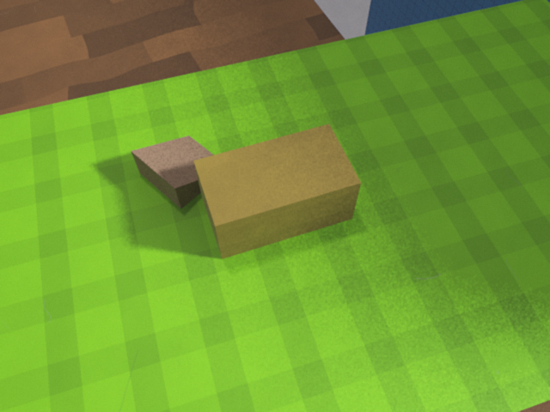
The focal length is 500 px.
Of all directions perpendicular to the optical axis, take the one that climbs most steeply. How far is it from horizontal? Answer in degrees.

32

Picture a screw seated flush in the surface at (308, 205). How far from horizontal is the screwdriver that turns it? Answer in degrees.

0

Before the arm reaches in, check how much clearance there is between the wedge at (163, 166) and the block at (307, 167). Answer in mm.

5

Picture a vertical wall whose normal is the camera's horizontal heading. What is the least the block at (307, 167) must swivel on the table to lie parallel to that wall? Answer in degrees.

19

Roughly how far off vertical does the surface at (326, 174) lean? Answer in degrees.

90

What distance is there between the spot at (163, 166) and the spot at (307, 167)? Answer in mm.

118

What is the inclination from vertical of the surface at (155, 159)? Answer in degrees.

62

